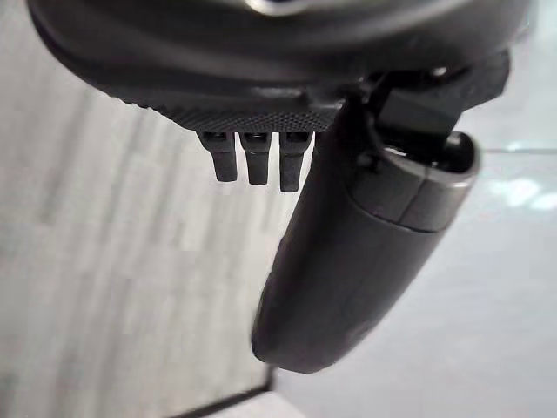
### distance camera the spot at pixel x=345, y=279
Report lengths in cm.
roughly 7.6 cm

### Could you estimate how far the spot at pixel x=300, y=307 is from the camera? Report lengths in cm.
roughly 9.0 cm

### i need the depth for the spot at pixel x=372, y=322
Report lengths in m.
roughly 0.092 m

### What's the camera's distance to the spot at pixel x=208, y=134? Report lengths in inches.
roughly 4.8 in

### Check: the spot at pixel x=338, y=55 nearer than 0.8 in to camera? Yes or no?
no

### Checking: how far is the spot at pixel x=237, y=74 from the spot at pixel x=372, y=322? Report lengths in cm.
roughly 8.6 cm

